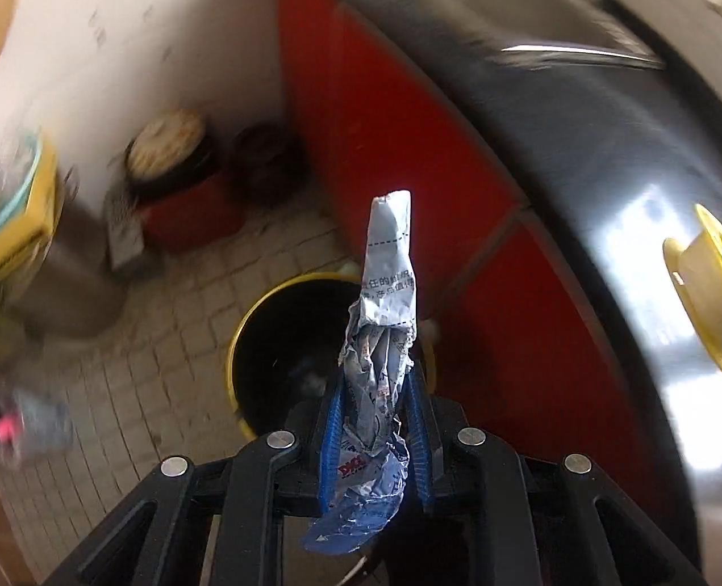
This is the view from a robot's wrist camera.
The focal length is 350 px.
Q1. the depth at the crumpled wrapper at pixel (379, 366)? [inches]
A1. 3.9 inches

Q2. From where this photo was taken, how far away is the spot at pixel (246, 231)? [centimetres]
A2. 99.7 centimetres

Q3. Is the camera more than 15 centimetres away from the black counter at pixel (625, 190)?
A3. Yes

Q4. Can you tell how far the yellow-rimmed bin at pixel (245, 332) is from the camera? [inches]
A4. 16.2 inches

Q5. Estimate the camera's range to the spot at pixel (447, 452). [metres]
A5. 0.075 metres

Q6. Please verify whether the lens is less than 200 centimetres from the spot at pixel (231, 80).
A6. Yes

